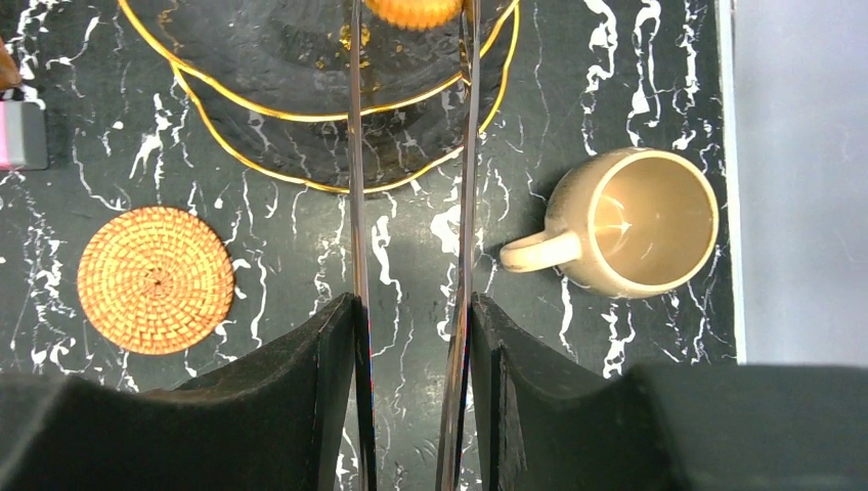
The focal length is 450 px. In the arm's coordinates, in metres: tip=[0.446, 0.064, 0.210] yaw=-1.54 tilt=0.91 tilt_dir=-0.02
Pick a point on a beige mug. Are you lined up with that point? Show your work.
Beige mug: at (635, 220)
Spot straight below the gripper: (404, 280)
Error right in the image ≈ 0.172 m
Error up in the image ≈ 0.046 m
Image right, in the arm's axes = (cos(yaw), sin(yaw)) = (cos(-1.54), sin(-1.54)) = (0.031, -1.000)
Image up, in the arm's axes = (-sin(yaw), cos(yaw)) = (1.000, 0.031)
Move = error right × image right + error up × image up = 0.172 × (0.031, -1.000) + 0.046 × (1.000, 0.031) = (0.051, -0.171) m
New position = tip + move = (0.446, 0.064) + (0.051, -0.171) = (0.497, -0.107) m
Distance to move = √(0.051² + (-0.171)²) = 0.178 m
Lined up (within 0.02 m)? 0.178 ≥ 0.02, so no
